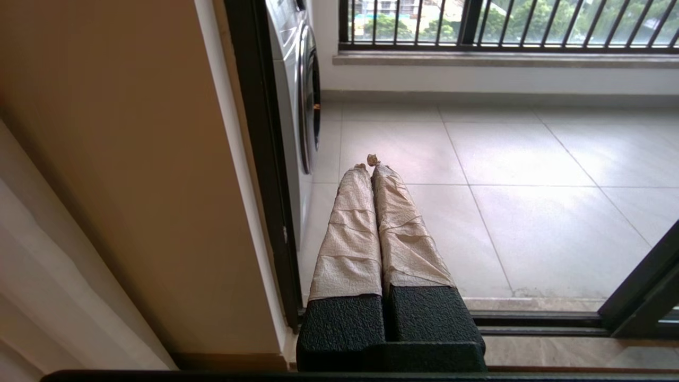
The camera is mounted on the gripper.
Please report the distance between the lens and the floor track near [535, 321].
I'd estimate 1035 millimeters.
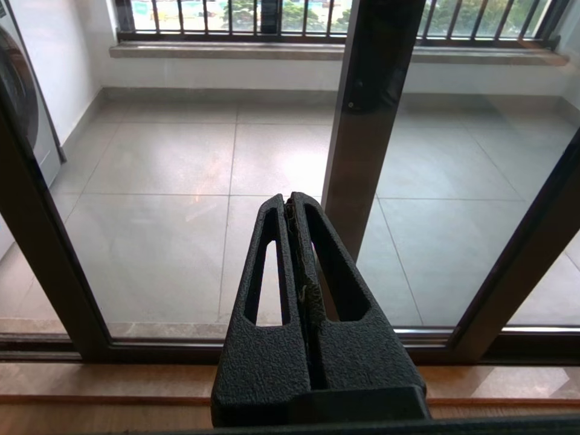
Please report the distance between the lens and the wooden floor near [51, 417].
I'd estimate 859 millimeters.
